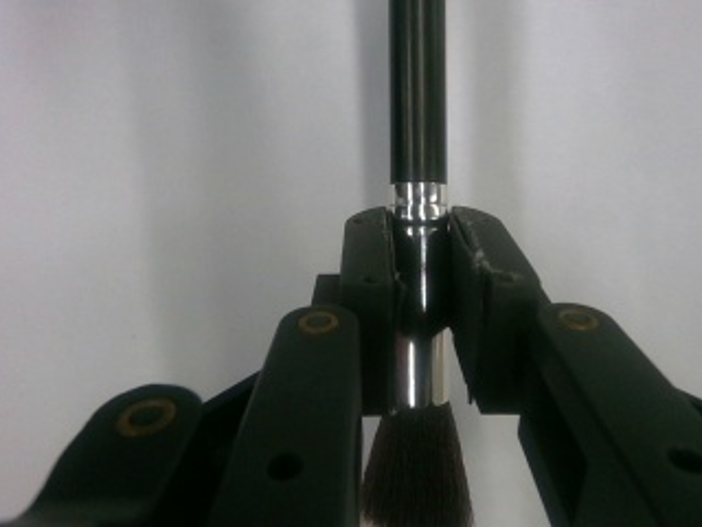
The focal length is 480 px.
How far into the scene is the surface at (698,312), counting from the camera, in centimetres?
around 12.5cm
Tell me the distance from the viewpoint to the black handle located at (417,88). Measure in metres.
around 0.091m
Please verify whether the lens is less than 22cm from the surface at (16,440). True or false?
true
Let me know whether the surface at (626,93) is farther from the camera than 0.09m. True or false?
true
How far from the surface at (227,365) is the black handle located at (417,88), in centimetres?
around 9.5cm
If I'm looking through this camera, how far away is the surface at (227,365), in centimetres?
around 14.2cm
